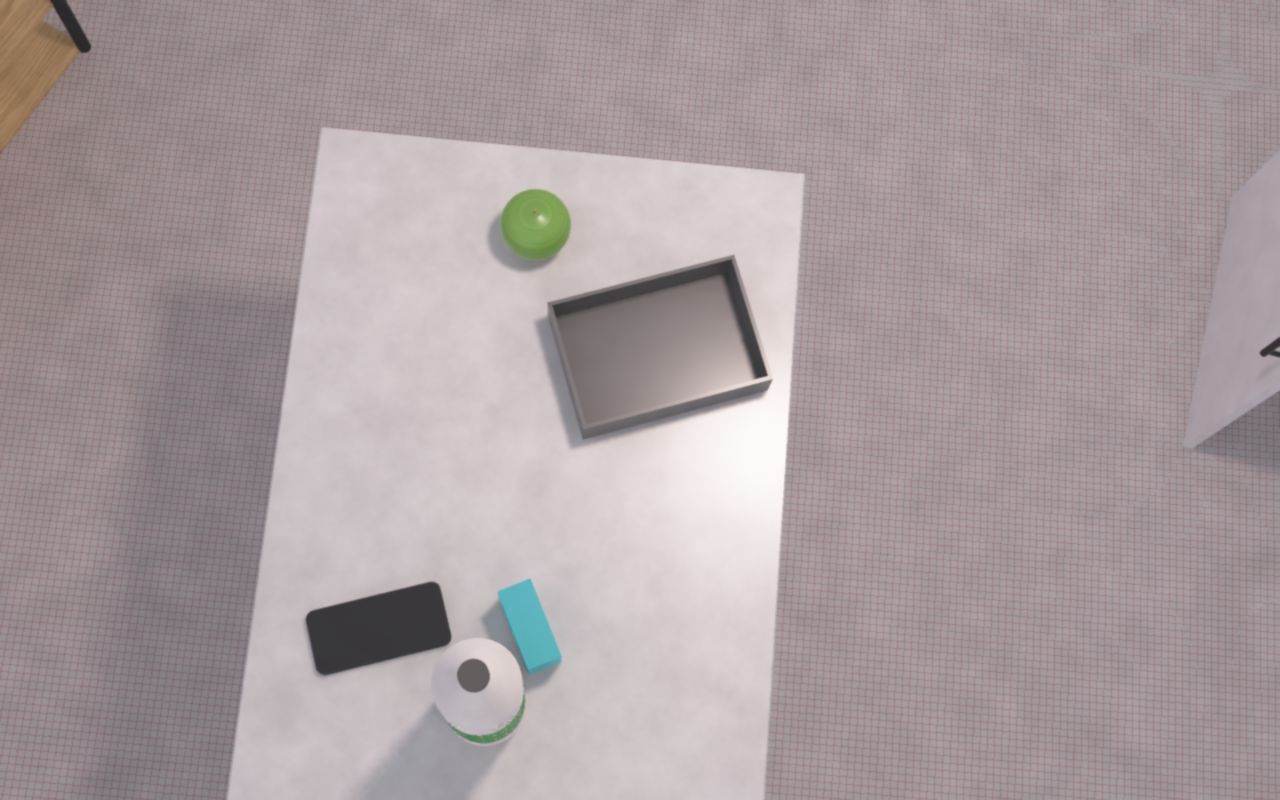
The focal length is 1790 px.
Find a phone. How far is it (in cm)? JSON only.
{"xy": [378, 628], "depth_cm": 196.3}
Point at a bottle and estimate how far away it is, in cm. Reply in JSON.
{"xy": [479, 691], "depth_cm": 166.6}
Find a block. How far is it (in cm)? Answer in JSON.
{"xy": [529, 626], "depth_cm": 192.3}
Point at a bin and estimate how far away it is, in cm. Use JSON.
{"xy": [659, 346], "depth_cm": 206.6}
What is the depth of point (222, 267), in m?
2.77
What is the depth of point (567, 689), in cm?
196.4
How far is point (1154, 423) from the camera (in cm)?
277.2
